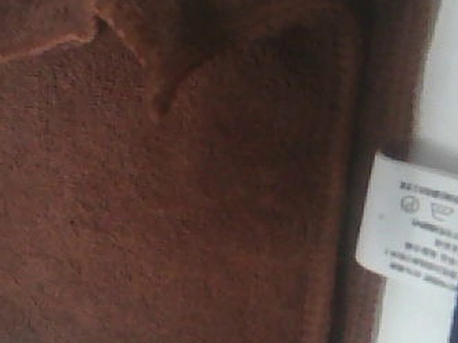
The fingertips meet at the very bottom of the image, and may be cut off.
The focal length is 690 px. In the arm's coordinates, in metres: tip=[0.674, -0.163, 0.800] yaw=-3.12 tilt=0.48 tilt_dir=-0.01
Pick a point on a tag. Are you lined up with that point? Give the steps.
Tag: pixel (437, 244)
Where the gripper would land: (298, 213)
Offset right in the image ≈ 0.033 m
Offset up in the image ≈ 0.001 m
Image right, in the arm's axes = (cos(yaw), sin(yaw)) = (cos(-3.12), sin(-3.12)) = (-1.000, -0.022)
Image up, in the arm's axes = (-sin(yaw), cos(yaw)) = (0.022, -1.000)
Move = offset right * image right + offset up * image up = 0.033 * (-1.000, -0.022) + 0.001 * (0.022, -1.000) = (-0.033, -0.002) m
Goal = tip + move = (0.674, -0.163) + (-0.033, -0.002) = (0.641, -0.165) m
Length of the move = sqrt((-0.033)^2 + (-0.002)^2) = 0.033 m
Lined up (within 0.02 m)? 0.033 >= 0.02, so no
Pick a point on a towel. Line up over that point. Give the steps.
Towel: pixel (90, 94)
Where the gripper would land: (298, 213)
Offset right in the image ≈ -0.061 m
Offset up in the image ≈ 0.021 m
Image right, in the arm's axes = (cos(yaw), sin(yaw)) = (cos(-3.12), sin(-3.12)) = (-1.000, -0.022)
Image up, in the arm's axes = (-sin(yaw), cos(yaw)) = (0.022, -1.000)
Move = offset right * image right + offset up * image up = -0.061 * (-1.000, -0.022) + 0.021 * (0.022, -1.000) = (0.061, -0.020) m
Goal = tip + move = (0.674, -0.163) + (0.061, -0.020) = (0.735, -0.183) m
Length of the move = sqrt(0.061^2 + (-0.020)^2) = 0.064 m
Lined up before the move (within 0.02 m)? 0.064 >= 0.02, so no
